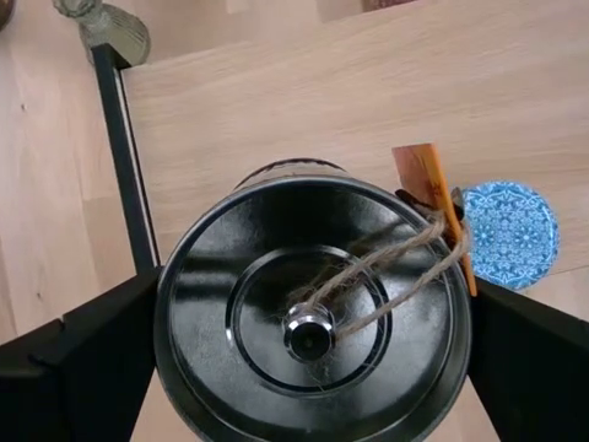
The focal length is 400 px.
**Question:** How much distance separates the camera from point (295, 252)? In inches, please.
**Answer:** 3.5 in

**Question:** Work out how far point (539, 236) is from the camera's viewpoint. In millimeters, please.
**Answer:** 226 mm

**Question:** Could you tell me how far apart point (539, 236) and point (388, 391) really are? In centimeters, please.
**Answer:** 17.7 cm

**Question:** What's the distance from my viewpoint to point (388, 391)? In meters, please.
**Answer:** 0.093 m

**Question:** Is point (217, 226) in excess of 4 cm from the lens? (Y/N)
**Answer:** Y

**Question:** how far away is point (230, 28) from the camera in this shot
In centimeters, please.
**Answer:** 41.6 cm

